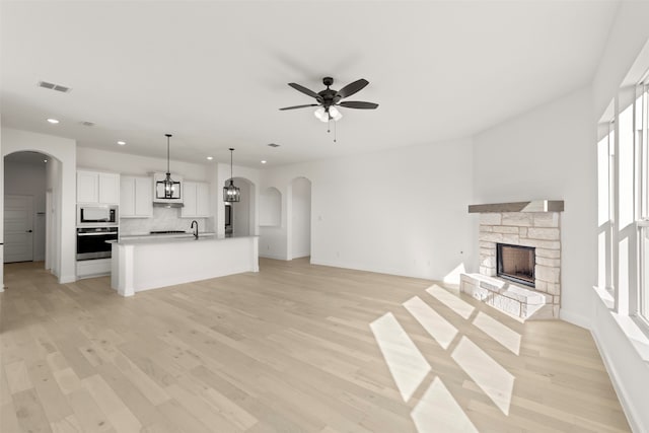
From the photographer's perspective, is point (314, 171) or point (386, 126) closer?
point (386, 126)

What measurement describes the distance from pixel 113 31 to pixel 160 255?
407 cm

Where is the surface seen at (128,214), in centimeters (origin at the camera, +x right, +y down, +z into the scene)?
(-470, -5, 712)

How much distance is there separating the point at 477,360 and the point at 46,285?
23.7ft

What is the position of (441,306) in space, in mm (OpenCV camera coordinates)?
(1701, 1310, 4316)

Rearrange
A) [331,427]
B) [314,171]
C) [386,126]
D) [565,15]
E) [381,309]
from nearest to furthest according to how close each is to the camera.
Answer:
1. [331,427]
2. [565,15]
3. [381,309]
4. [386,126]
5. [314,171]

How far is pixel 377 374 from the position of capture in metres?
2.50

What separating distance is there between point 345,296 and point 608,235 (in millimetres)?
3361

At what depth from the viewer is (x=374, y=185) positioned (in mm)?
6977

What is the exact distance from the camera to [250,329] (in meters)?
3.51

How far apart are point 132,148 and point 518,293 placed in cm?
781

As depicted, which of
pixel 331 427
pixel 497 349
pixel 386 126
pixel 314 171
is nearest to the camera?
pixel 331 427

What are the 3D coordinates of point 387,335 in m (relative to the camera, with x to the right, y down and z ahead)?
(0.71, 1.32, 3.32)

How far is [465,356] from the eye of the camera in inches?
111

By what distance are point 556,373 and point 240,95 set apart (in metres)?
4.31

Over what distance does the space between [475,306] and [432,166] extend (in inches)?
115

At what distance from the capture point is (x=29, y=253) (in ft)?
27.7

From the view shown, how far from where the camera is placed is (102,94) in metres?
3.68

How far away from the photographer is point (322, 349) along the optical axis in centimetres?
297

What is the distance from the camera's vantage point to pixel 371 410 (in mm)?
2053

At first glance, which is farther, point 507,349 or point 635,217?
point 507,349

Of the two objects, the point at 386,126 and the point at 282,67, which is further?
the point at 386,126

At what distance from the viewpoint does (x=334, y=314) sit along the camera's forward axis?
401 cm
